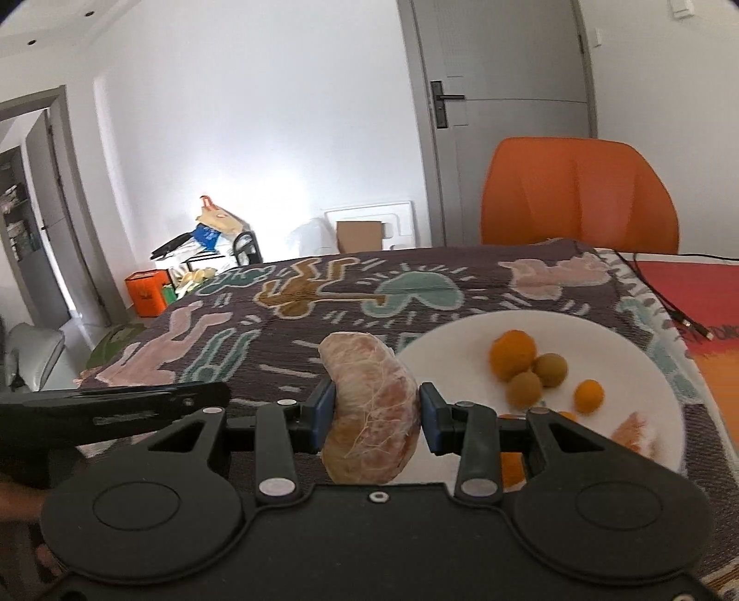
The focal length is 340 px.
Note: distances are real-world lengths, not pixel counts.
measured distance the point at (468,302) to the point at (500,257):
130 mm
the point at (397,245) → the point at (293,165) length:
704 mm
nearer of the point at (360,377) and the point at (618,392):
The point at (360,377)
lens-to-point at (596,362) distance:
219 mm
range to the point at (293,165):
1684 mm
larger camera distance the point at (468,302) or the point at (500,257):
The point at (500,257)
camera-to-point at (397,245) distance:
1746 mm
